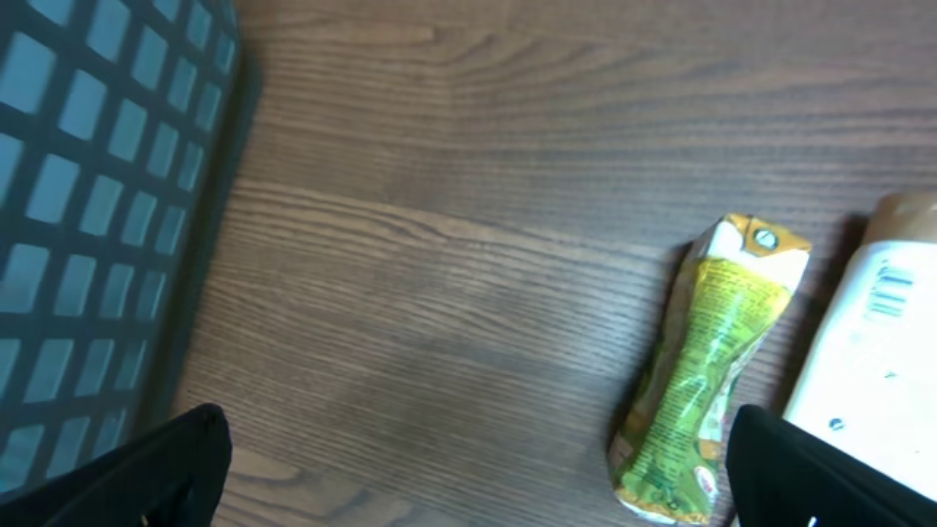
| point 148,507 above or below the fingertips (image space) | below |
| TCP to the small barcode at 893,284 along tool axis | 10.7 centimetres |
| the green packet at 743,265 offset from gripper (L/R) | right 11.4 centimetres |
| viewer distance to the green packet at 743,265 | 19.7 centimetres |
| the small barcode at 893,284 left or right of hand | right |
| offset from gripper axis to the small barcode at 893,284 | right 18.2 centimetres; down 2.4 centimetres |
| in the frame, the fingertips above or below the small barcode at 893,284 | below |
